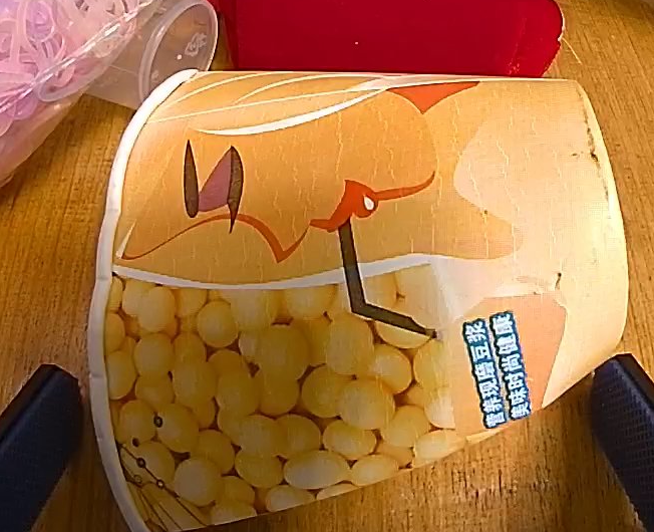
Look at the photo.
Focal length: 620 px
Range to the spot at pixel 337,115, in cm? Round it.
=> 10 centimetres
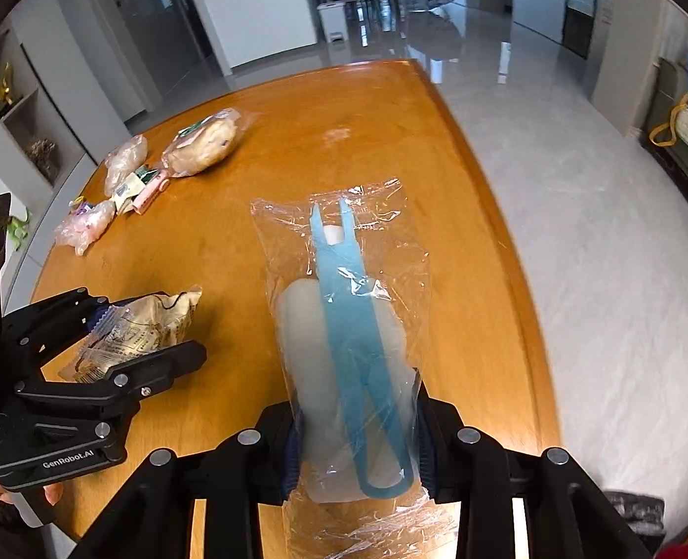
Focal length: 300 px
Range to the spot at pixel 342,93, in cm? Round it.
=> 39 centimetres
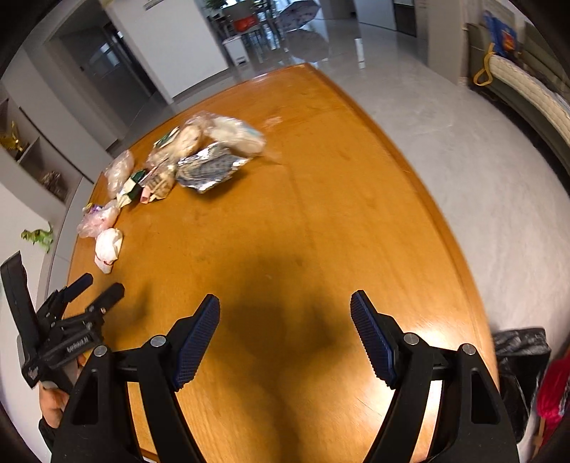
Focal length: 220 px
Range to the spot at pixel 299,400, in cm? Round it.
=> 15 centimetres
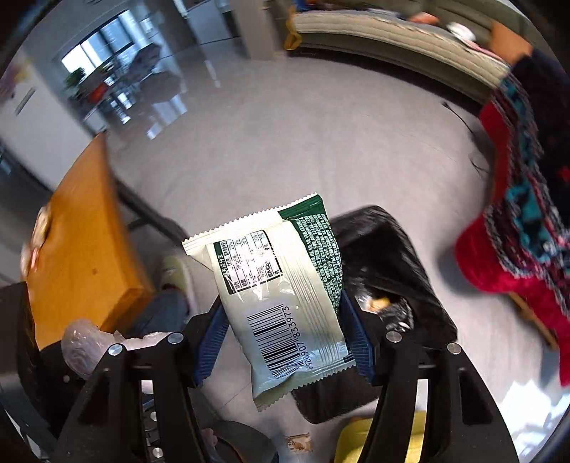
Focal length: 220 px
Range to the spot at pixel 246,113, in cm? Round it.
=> 100 centimetres
